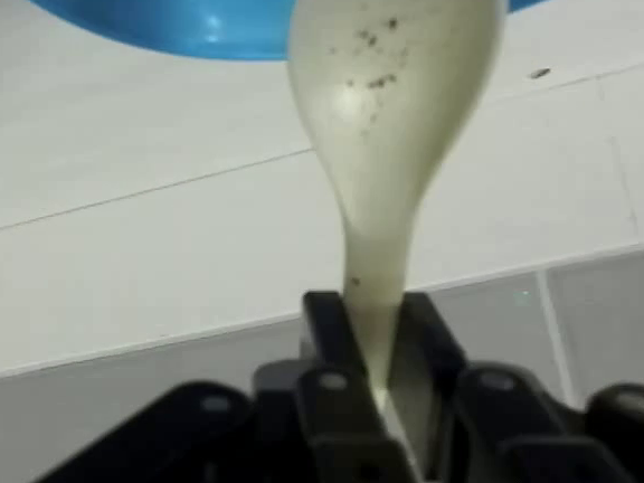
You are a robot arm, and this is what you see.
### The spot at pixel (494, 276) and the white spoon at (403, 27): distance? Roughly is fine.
About 38cm.

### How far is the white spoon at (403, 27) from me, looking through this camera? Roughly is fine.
Maybe 14cm.

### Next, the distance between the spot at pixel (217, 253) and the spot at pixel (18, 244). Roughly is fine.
Just about 15cm.

